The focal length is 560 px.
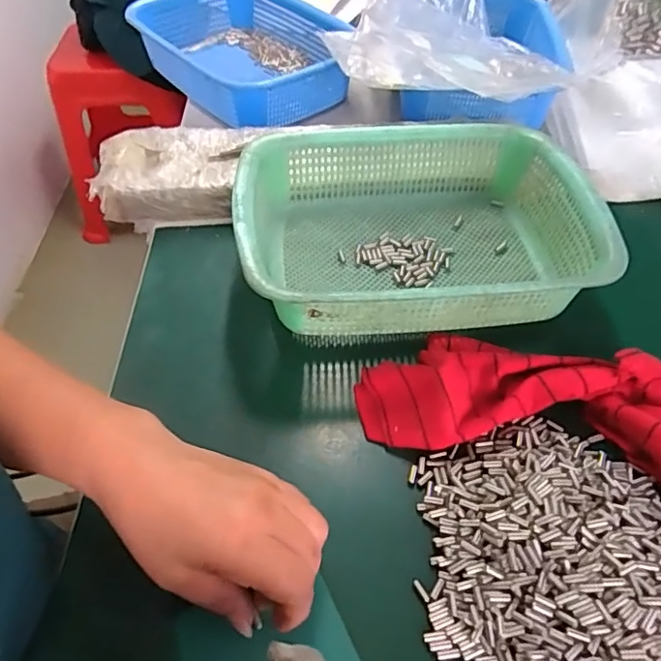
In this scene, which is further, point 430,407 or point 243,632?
point 430,407

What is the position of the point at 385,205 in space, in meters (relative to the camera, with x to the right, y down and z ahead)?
(0.056, -0.124, 0.563)

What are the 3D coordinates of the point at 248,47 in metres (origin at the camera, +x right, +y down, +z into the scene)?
(-0.114, -0.393, 0.787)

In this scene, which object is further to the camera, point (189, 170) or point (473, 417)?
point (189, 170)

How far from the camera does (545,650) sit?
12.14 inches

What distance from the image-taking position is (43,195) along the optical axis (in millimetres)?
1657

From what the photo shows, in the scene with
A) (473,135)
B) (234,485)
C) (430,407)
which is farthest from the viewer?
(473,135)

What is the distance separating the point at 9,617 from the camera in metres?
0.23

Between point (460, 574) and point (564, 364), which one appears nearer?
point (460, 574)

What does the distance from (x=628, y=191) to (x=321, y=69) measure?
35.8 centimetres

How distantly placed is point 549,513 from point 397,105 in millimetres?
530

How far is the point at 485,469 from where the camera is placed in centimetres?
38.3

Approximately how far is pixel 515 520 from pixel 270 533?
6.29 inches

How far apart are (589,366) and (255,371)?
10.03 inches

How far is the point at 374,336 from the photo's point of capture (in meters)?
0.47

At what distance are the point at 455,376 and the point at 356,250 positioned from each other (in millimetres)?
176

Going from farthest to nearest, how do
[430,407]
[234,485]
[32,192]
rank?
[32,192], [430,407], [234,485]

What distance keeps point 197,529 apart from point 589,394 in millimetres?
289

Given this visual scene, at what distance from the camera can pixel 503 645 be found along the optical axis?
1.031 feet

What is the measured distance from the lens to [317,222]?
1.783ft

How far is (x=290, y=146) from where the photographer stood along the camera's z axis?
0.53 meters

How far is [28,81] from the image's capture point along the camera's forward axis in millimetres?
1550

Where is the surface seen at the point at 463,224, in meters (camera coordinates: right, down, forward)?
(0.129, -0.103, 0.546)
